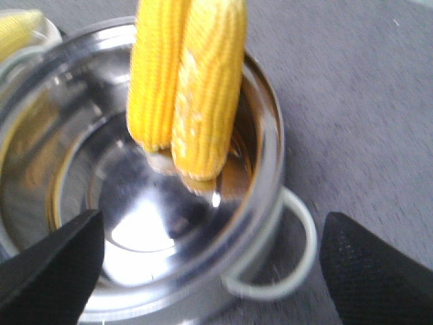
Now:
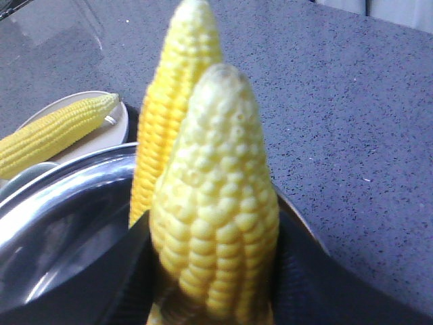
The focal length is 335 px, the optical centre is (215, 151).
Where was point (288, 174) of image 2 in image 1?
hidden
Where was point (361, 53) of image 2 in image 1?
out of view
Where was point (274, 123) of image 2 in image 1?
hidden
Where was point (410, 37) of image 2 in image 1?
out of view
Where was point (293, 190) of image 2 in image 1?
hidden
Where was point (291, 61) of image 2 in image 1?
out of view
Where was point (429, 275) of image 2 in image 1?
[294, 103]
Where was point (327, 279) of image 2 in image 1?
on the gripper
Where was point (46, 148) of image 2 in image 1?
out of view
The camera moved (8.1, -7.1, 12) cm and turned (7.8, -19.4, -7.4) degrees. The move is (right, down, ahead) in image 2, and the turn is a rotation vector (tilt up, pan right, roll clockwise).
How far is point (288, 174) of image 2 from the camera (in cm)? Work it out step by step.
In image 1: hidden, so can't triangulate
Depth ≈ 32.0 cm
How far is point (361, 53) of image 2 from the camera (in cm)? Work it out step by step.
In image 1: out of view, so can't triangulate
Depth ≈ 39.2 cm
